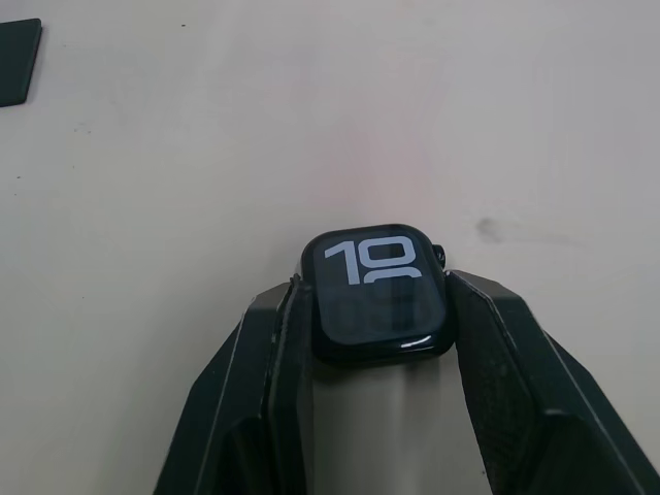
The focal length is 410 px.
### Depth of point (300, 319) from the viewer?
7.6 centimeters

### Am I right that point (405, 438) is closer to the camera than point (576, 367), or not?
no

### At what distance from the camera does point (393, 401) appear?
9.7 centimeters

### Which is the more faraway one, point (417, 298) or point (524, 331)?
point (417, 298)

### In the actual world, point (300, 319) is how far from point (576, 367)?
4.6 centimeters

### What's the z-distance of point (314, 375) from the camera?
10.2 centimeters

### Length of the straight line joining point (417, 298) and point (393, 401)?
2.6 centimeters

